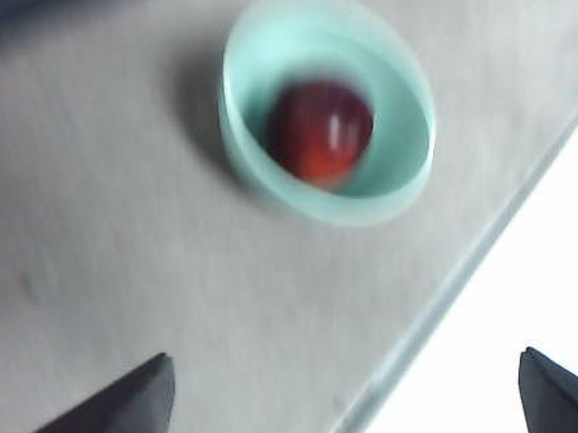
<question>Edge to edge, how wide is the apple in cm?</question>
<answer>Around 5.0 centimetres</answer>
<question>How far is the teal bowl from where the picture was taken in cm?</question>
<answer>Around 33.6 centimetres</answer>
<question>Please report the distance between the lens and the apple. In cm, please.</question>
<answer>Around 30.4 centimetres</answer>
